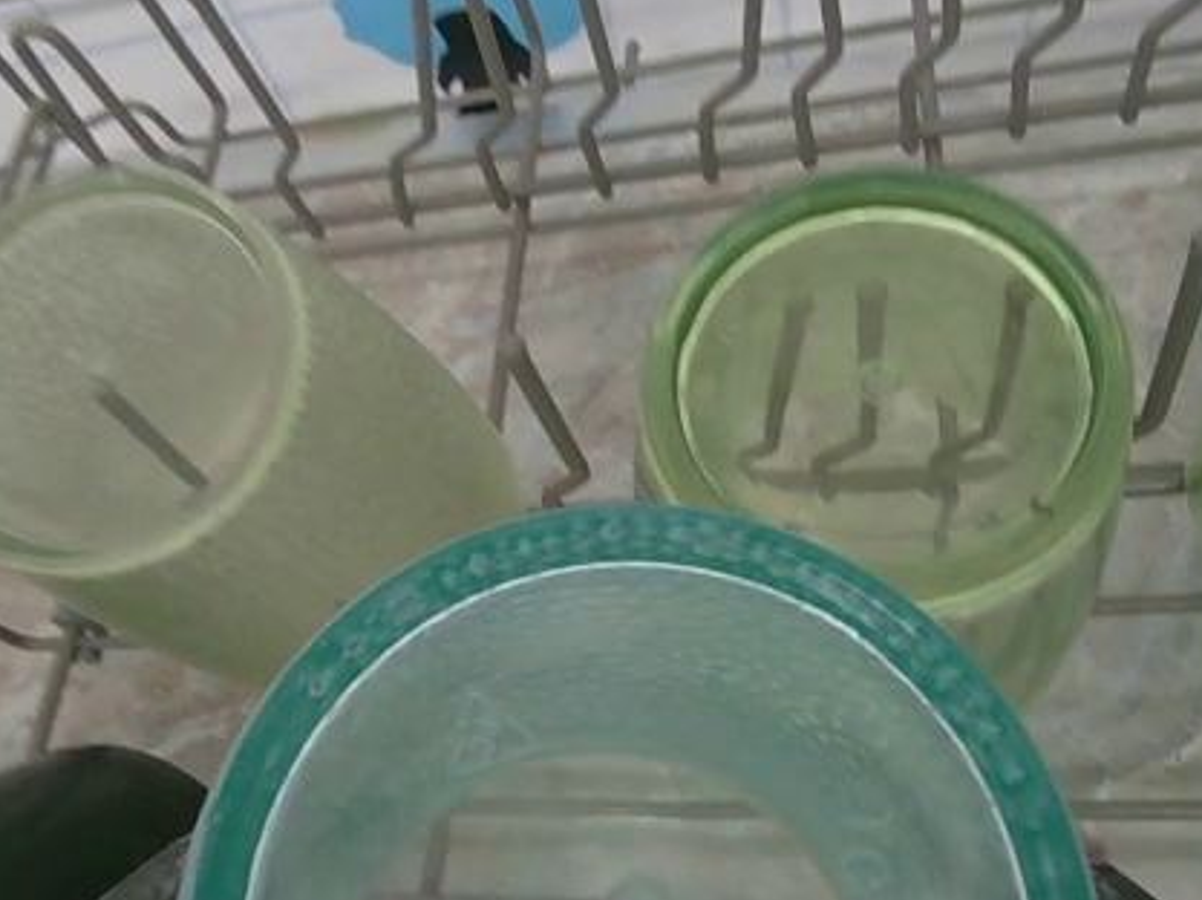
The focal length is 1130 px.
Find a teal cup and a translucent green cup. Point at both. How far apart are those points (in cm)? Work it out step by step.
Teal cup: pixel (632, 875), depth ≈ 10.1 cm
Translucent green cup: pixel (892, 385), depth ≈ 15.5 cm
Difference in the image plane ≈ 6.1 cm
Depth difference = 15.5 − 10.1 = 5.4 cm
Distance = √(difference in the image plane² + depth difference²) = √(6.1² + 5.4²) = 8.1 cm
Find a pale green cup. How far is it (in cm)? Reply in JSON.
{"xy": [159, 411], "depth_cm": 15.2}
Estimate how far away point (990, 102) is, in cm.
31.6
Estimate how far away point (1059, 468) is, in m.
0.14
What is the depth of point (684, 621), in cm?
9.1
